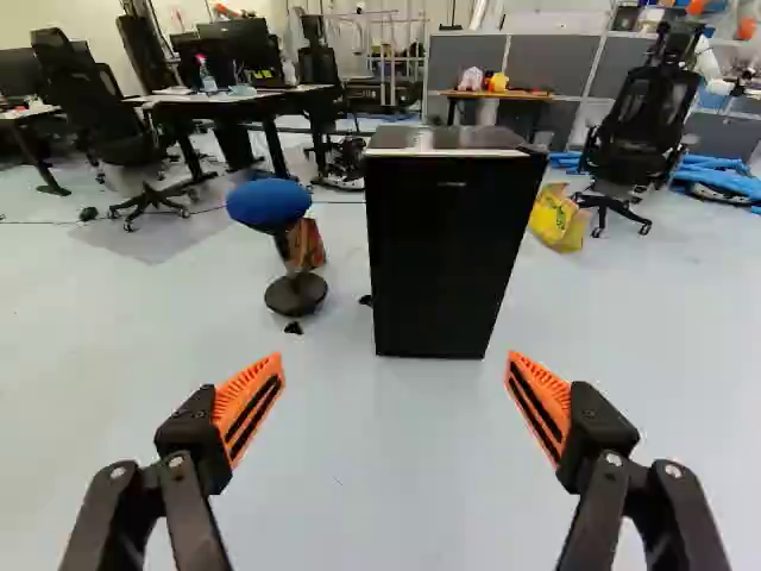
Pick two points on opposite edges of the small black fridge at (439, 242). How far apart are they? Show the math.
Real span: about 44.0 cm
Opposite edges: (368, 242), (520, 242)
Apparent span = 520 - 368 = 152 px
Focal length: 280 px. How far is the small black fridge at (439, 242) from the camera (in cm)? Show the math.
Depth = focal length * real span / apparent span = 280 * 44.0 / 152 = 81.1 cm
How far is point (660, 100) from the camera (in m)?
1.509
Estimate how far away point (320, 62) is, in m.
2.341
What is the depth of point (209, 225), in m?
2.117
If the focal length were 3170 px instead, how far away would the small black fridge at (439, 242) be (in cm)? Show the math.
Depth = focal length * real span / apparent span = 3170 * 44.0 / 152 = 917.6 cm
